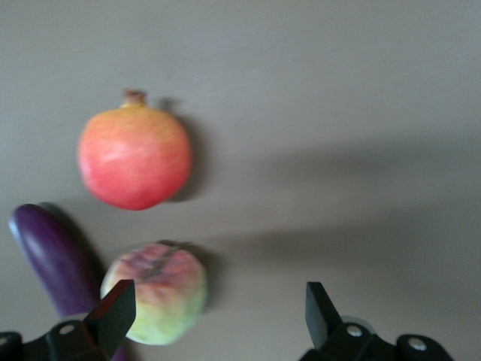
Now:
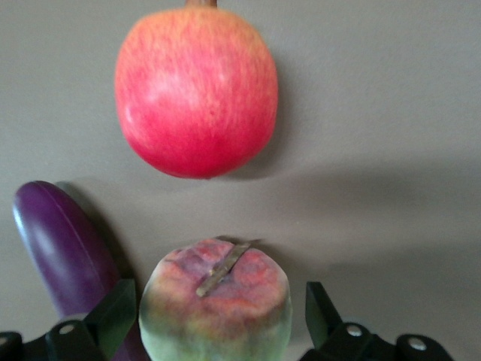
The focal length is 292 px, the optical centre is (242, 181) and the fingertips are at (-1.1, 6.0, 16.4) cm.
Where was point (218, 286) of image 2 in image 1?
[152, 276]
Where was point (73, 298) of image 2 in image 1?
[58, 286]
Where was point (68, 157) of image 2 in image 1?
[49, 185]
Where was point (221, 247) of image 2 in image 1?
[160, 249]
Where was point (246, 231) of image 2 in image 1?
[180, 236]
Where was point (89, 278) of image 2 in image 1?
[70, 272]
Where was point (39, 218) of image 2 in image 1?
[30, 232]
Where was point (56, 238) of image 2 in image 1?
[44, 246]
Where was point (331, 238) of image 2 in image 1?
[237, 240]
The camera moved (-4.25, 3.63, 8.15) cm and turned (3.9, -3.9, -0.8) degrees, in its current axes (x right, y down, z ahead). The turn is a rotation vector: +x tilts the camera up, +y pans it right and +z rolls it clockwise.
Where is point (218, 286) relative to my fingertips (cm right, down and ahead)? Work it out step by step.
In image 1: (152, 276)
Lens distortion: small
With the camera's turn undone = (152, 276) rotated by (-3.9, 3.9, 0.8) degrees = (170, 295)
Shift in x = 170 - 218 = -48 px
Pixels from centre = 170 - 242 = -72 px
Depth = (focal length · move right - pixels from centre · move ahead) / shift = (292 · (-4.25) - (-72) · 8.15) / (-48) = (-1241 - (-586.8)) / (-48) = -654.2 / (-48) = 13.6 cm
Right of the camera = (x - centre x) · depth / focal length = (218 - 242) · 13.6 / 292 = -1.1 cm
Down from the camera = (y - centre y) · depth / focal length = (286 - 181) · 13.6 / 292 = 4.9 cm
Offset = (right, down, depth) - fingertips = (-1.1, 4.9, 13.6) - (-1.1, 6.0, 16.4) = (0.0, -1.1, -2.8) cm
Is that point where the fingertips would close? maybe
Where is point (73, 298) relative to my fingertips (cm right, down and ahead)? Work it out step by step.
In image 1: (58, 286)
Lens distortion: small
With the camera's turn undone = (58, 286) rotated by (-3.9, 3.9, 0.8) degrees = (79, 302)
Shift in x = 79 - 73 = 6 px, too small to triangulate
Estimated depth ≈ 17.4 cm
Right of the camera = (x - centre x) · depth / focal length = (73 - 242) · 17.4 / 292 = -10.1 cm
Down from the camera = (y - centre y) · depth / focal length = (298 - 181) · 17.4 / 292 = 7.0 cm
Offset = (right, down, depth) - fingertips = (-10.1, 7.0, 17.4) - (-1.1, 6.0, 16.4) = (-9.0, 1.0, 1.0) cm
Is that point where the fingertips would close? no
